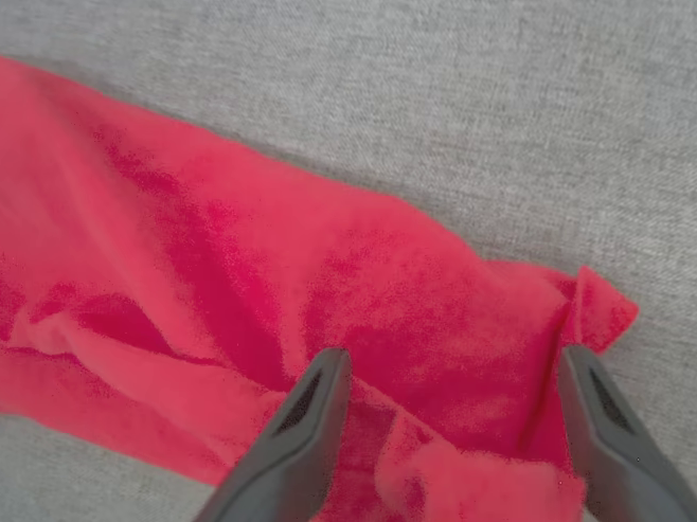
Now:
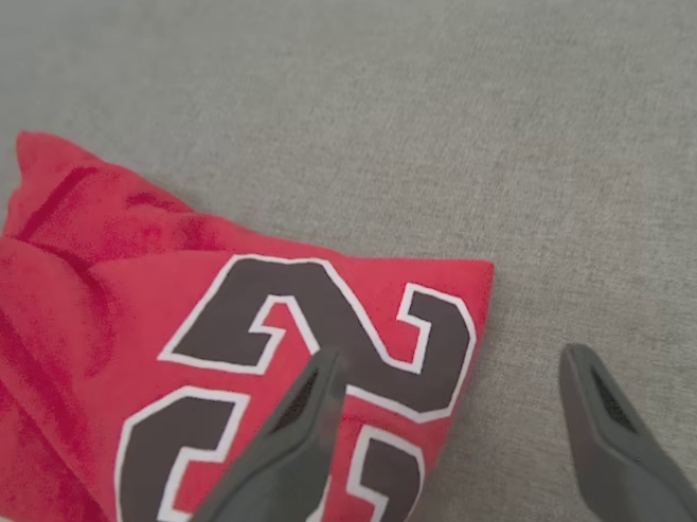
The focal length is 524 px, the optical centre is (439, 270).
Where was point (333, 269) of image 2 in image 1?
moved
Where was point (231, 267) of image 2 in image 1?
moved
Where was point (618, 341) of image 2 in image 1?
[614, 158]
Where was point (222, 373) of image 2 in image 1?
moved
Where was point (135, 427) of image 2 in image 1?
moved
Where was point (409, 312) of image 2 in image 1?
moved
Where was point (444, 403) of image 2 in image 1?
moved
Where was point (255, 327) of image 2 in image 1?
moved
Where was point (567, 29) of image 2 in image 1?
out of view
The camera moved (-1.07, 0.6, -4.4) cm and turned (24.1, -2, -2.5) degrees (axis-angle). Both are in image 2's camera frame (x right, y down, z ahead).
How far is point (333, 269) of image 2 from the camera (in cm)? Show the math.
Same point in image 1: it moved, so can't triangulate
Depth by eye ≈ 16.3 cm
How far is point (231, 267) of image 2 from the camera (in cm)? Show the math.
Same point in image 1: it moved, so can't triangulate
Depth by eye ≈ 16.5 cm
